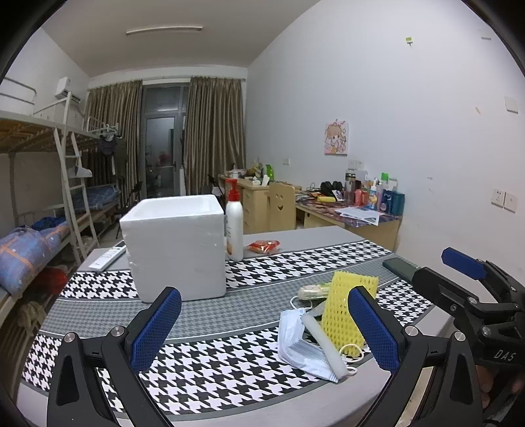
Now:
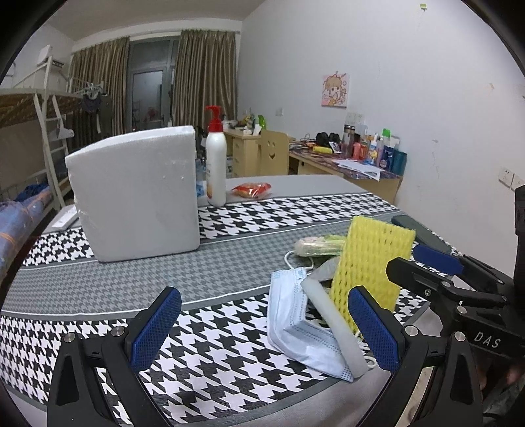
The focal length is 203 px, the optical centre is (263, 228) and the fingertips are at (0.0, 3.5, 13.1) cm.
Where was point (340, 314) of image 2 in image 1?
[328, 337]
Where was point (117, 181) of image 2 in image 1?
[165, 244]
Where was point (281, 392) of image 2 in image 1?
[287, 388]
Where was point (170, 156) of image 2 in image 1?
[207, 230]
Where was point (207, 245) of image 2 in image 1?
[232, 293]
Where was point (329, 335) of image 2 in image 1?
[320, 350]
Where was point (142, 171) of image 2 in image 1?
[185, 238]
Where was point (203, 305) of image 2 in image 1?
[232, 334]
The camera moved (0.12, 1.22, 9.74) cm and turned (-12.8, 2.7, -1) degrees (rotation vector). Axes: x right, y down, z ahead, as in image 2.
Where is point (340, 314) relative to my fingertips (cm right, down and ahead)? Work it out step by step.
In image 1: (328, 337)
Lens distortion: too large to triangulate
Depth by eye ≈ 17.0 cm
Right of the camera ≈ 7.3 cm
Down from the camera ≈ 8.1 cm
Offset = (right, down, depth) − fingertips = (7.3, 8.1, 17.0) − (0.0, 3.5, 13.1) = (7.3, 4.6, 3.9) cm
Between the fingers? no
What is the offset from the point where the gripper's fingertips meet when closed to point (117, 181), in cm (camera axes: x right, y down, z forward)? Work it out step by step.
In image 1: (165, 244)
Lens distortion: too large to triangulate
Depth by eye ≈ 18.3 cm
Right of the camera ≈ -16.9 cm
Down from the camera ≈ -5.4 cm
Offset = (right, down, depth) − fingertips = (-16.9, -5.4, 18.3) − (0.0, 3.5, 13.1) = (-16.9, -8.9, 5.2) cm
Between the fingers? no
